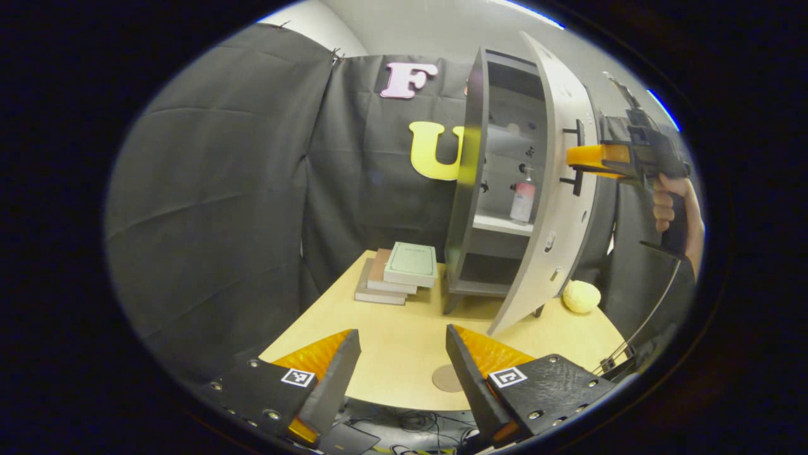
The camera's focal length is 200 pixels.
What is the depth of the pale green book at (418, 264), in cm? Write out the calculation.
Actual size ≈ 18.5 cm
Edges: (387, 261), (437, 267)
Size in pixels = √((437 − 387)² + (267 − 261)²) = 50 px
Depth = focal length × actual size / size in pixels = 200 × 18.5 / 50 = 74.0 cm
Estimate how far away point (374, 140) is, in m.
0.916
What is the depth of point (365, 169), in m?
0.958
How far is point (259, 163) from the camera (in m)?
0.656
